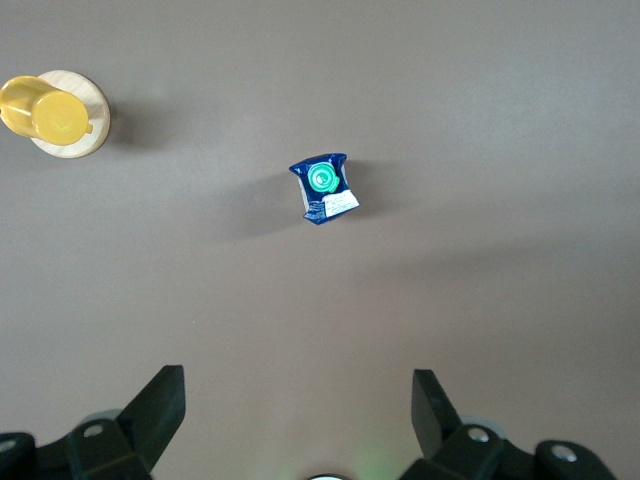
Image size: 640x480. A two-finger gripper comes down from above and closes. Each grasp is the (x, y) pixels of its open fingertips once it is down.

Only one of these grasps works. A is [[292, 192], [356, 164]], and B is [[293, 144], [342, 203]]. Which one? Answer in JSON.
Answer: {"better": "A", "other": "finger_hits_object"}

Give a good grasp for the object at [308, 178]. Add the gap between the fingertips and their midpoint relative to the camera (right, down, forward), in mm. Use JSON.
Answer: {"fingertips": [[293, 197], [355, 179]], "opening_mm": 76, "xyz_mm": [2, -66, 459]}

